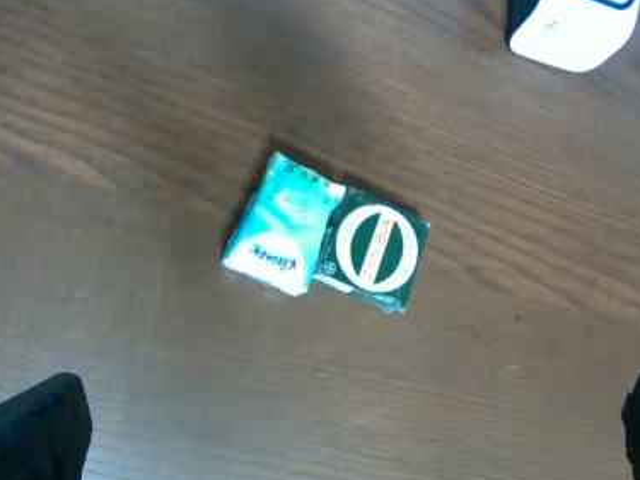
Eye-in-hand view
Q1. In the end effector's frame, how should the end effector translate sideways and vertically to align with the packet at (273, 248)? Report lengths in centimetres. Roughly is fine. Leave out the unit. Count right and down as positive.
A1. (-5, 9)

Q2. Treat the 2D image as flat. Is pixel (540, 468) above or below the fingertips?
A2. below

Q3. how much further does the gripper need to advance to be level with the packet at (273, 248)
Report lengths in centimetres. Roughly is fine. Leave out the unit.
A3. 21

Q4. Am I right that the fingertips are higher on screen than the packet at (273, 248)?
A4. no

